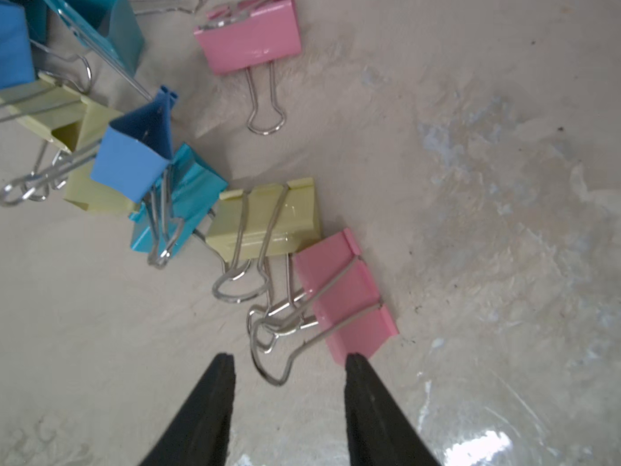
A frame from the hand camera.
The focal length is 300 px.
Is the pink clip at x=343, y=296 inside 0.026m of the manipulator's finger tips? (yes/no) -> No.
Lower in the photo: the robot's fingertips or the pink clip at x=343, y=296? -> The robot's fingertips.
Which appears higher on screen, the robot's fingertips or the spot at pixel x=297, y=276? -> The spot at pixel x=297, y=276.
